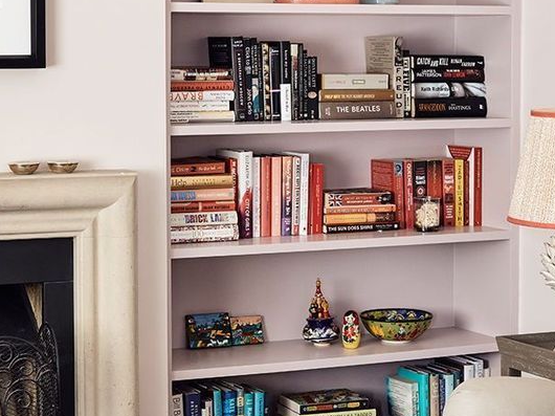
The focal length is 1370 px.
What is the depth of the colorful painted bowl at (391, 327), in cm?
436.3
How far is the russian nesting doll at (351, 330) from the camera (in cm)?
432.0
